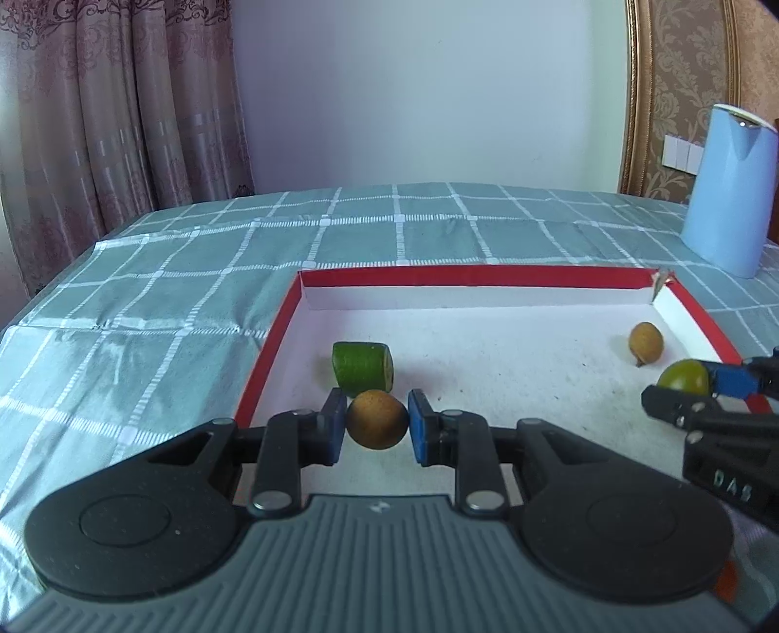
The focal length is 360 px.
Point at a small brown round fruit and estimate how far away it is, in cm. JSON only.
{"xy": [377, 419], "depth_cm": 13.3}
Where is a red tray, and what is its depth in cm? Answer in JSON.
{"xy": [273, 350], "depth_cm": 21.1}
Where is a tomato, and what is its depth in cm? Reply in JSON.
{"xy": [684, 378], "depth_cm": 13.9}
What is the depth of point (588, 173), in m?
0.92
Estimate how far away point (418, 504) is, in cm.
6.1
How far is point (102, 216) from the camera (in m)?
0.67
